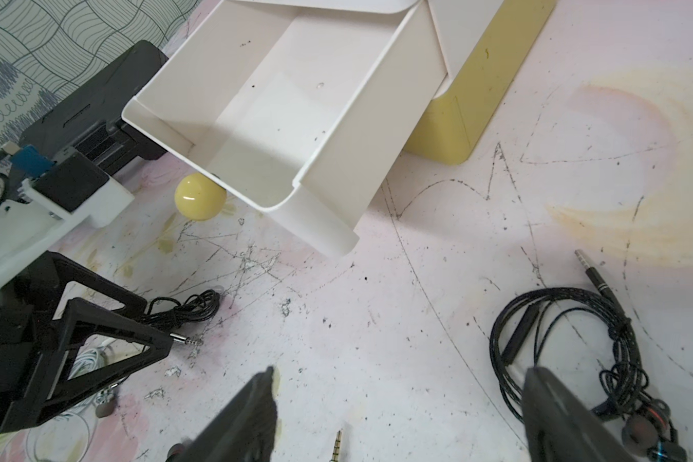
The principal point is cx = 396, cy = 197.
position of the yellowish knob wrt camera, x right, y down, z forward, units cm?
[-11.9, 0.3, 21.0]
